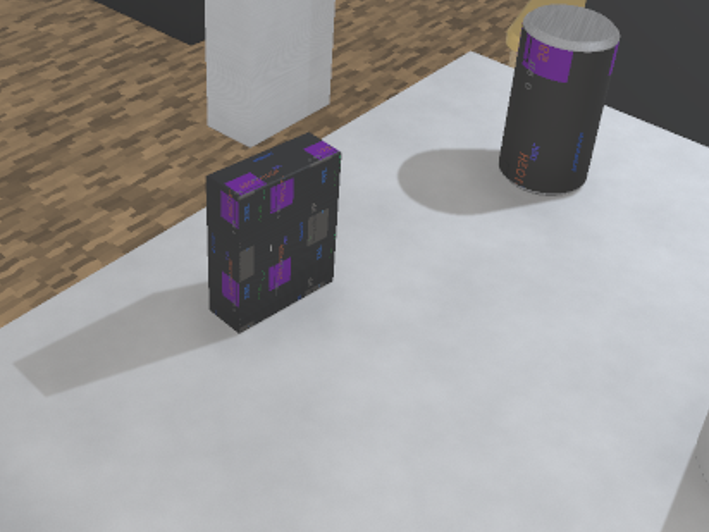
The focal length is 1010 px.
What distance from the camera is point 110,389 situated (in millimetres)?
548

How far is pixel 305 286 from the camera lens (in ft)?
1.997

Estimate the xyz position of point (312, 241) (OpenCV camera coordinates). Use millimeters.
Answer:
(-24, -14, 591)

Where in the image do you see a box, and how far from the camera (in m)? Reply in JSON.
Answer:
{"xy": [272, 229], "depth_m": 0.559}

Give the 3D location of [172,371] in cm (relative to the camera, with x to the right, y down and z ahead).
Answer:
(-9.7, 5.6, 56.1)

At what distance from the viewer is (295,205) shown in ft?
1.846

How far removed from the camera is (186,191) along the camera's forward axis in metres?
2.032

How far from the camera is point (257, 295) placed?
579 millimetres

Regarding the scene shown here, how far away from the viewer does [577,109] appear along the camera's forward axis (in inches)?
26.28

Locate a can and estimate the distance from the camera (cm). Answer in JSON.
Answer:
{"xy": [556, 98], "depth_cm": 66.3}

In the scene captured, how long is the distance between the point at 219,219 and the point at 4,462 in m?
0.158

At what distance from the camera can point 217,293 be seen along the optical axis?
58.4 cm

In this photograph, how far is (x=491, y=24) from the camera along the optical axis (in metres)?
2.742
